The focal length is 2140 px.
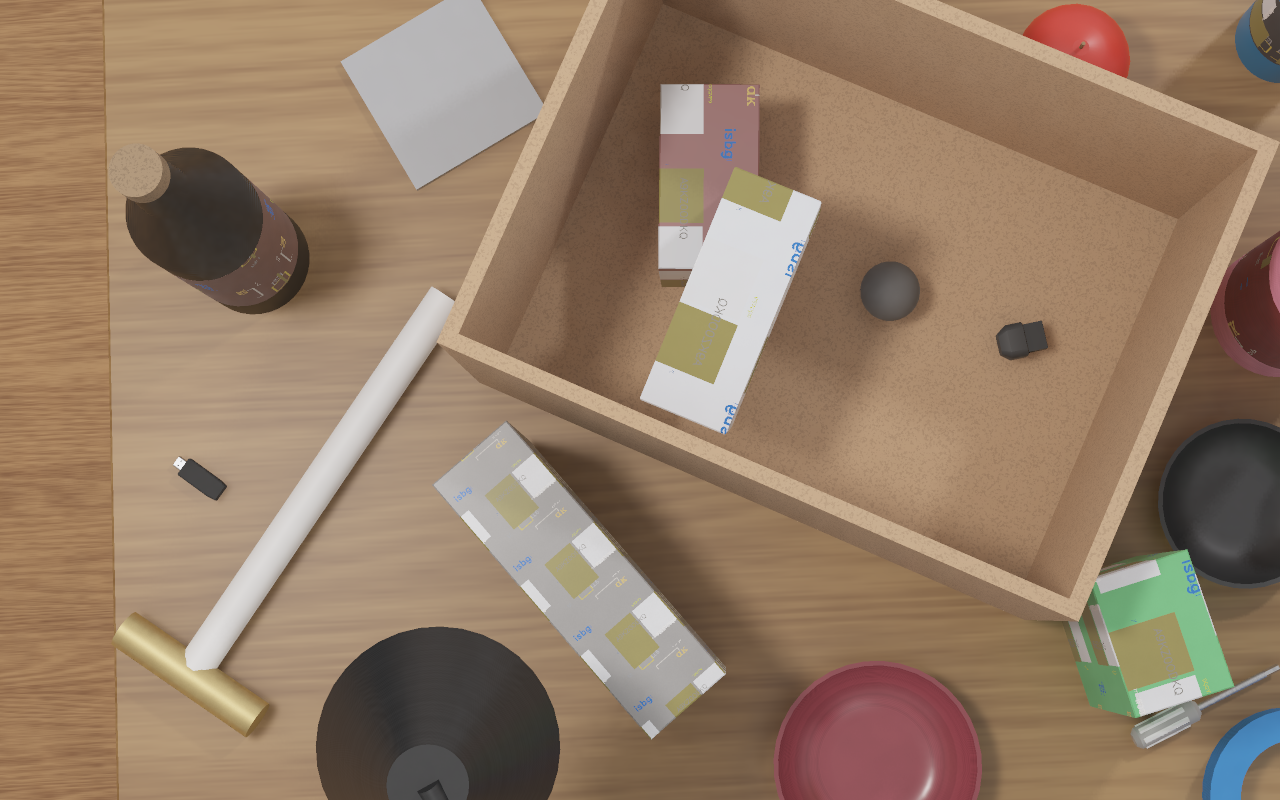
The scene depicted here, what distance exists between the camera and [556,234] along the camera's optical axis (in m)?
1.446

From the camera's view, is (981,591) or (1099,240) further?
(1099,240)

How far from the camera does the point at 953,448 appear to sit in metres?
1.438

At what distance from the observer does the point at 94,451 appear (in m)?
2.207

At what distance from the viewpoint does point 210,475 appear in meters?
1.450

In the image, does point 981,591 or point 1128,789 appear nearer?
point 981,591

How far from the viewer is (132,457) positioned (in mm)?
1462

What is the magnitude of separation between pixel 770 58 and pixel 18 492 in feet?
3.574

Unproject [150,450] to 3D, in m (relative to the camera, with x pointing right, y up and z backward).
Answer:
(-0.335, -0.035, -1.462)

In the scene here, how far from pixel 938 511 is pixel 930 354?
0.348ft

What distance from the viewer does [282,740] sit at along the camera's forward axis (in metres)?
1.439

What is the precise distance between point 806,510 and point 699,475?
14.0 cm

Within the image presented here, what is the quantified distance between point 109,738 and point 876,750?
103.6cm

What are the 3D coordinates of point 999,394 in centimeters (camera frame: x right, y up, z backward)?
(24.2, 0.4, -144.0)

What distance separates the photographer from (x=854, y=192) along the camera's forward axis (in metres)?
1.457

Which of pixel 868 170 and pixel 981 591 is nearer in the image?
pixel 981 591

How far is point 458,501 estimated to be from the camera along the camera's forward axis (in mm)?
1292

